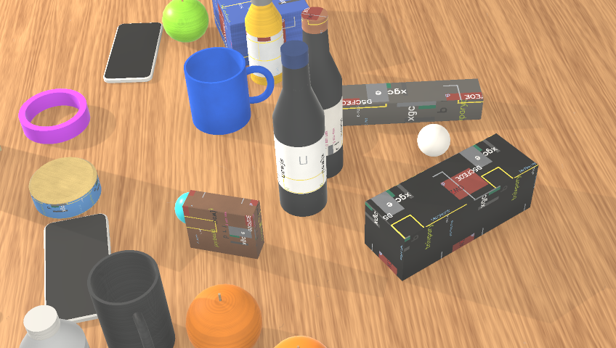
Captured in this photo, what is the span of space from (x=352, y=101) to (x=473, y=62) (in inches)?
9.04

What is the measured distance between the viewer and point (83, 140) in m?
1.163

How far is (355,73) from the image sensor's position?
1250 millimetres

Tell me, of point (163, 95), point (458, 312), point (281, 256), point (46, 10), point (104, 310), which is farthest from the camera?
point (46, 10)

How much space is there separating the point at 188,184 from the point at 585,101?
564 millimetres

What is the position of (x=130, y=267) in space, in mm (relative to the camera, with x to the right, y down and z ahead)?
(-185, 98, 878)

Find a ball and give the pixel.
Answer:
(434,140)

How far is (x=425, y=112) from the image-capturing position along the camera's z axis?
3.772 feet

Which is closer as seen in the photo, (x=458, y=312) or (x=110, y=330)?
(x=110, y=330)

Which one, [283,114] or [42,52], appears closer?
[283,114]

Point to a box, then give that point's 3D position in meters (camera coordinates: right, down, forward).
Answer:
(224, 224), at (-0.096, 0.058, 0.963)

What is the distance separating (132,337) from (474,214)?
40.5 cm

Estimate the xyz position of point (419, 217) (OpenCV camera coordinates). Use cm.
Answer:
(12.3, 4.9, 93.1)

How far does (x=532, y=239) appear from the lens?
99.7 centimetres

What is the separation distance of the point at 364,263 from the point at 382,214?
0.076 meters

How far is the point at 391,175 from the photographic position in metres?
1.087

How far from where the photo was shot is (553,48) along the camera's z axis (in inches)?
50.20

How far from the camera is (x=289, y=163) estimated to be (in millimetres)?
982

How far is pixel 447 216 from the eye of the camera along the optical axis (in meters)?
0.933
